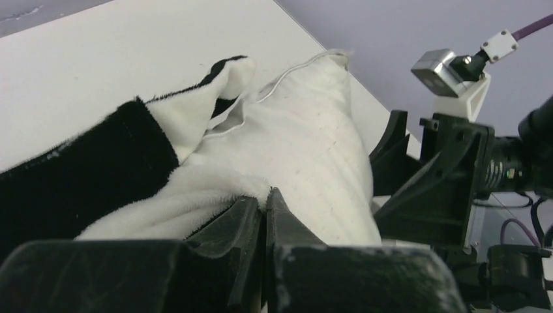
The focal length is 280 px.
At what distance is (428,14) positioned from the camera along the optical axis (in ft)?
1.755

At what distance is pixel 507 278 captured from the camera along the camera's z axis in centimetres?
41.2

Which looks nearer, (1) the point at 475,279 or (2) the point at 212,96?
(2) the point at 212,96

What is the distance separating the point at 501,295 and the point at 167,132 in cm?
52.2

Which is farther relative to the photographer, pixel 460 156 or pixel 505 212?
pixel 505 212

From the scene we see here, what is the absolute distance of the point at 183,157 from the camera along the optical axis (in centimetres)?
18.7

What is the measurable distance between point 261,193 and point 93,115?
33.8 cm

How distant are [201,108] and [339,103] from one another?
135 mm

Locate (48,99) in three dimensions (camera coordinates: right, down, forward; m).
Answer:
(-0.288, -0.077, 0.354)

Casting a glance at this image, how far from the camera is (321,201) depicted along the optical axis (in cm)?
19.4

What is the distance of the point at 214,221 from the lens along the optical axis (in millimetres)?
95

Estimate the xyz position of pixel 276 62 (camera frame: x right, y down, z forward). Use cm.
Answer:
(0.2, -19.1, 55.4)

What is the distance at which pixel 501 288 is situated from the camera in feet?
1.361

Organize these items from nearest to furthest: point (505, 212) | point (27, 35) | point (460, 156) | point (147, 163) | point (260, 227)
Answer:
point (260, 227) → point (147, 163) → point (460, 156) → point (27, 35) → point (505, 212)

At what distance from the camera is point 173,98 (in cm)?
17.6

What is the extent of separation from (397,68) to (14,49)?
2.202 feet

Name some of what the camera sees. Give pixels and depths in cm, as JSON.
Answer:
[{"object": "pillow", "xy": [306, 143], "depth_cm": 22.4}]

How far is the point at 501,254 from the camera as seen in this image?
0.436m
